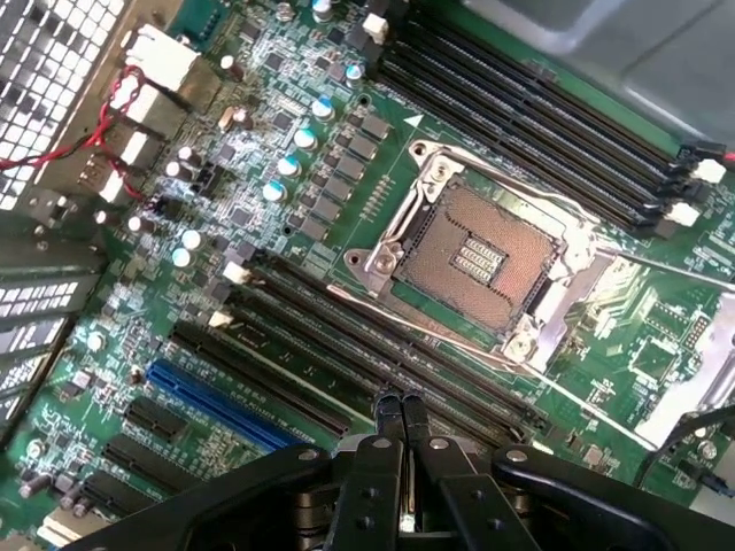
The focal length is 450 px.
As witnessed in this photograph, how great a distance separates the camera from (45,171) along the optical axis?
169 millimetres

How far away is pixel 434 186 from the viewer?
199 mm

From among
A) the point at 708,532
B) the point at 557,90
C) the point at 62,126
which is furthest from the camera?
the point at 557,90

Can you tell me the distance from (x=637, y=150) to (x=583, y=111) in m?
0.029

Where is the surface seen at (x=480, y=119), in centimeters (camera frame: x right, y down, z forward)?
(5.0, -7.1, 19.8)

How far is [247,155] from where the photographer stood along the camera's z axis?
0.202m

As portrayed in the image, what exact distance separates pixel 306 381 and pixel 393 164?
4.11 inches

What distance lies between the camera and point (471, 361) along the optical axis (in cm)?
20.3

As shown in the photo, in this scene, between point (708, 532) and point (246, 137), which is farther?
point (246, 137)

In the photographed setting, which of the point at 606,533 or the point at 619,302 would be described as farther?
the point at 619,302

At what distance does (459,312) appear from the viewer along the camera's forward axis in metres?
0.201

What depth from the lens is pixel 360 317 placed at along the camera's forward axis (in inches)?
7.83

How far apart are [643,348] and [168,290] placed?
21.7 centimetres

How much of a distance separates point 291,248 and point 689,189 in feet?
0.554

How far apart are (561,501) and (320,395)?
12.9 cm

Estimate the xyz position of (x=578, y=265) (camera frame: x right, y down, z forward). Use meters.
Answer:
(0.092, -0.007, 0.196)

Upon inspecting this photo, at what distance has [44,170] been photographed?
6.58 inches

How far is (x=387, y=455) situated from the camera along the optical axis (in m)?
0.102

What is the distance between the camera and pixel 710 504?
0.203m

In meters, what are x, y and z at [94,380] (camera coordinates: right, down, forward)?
(-0.126, 0.046, 0.208)

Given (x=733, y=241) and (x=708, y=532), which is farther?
(x=733, y=241)

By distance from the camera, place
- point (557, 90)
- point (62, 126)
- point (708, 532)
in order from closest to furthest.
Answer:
point (708, 532) < point (62, 126) < point (557, 90)

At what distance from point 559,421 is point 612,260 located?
3.01 inches
